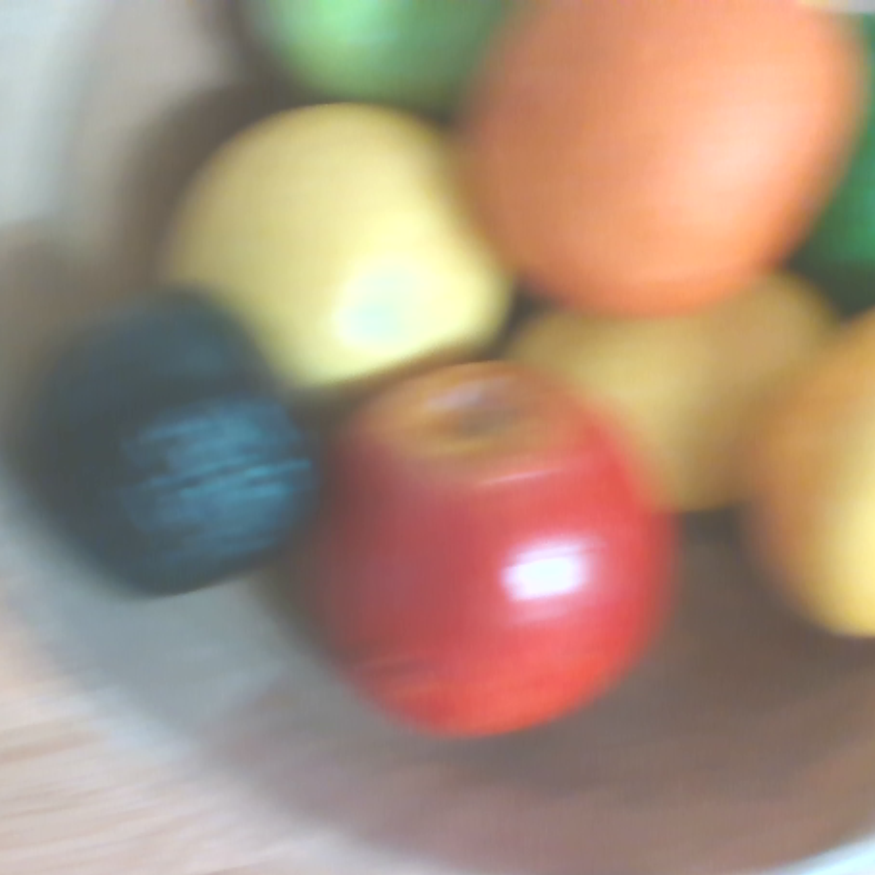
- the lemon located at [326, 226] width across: 5.7cm
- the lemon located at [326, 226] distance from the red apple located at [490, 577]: 8.2cm
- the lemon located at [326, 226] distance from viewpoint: 24.9cm
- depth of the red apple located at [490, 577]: 22.8cm
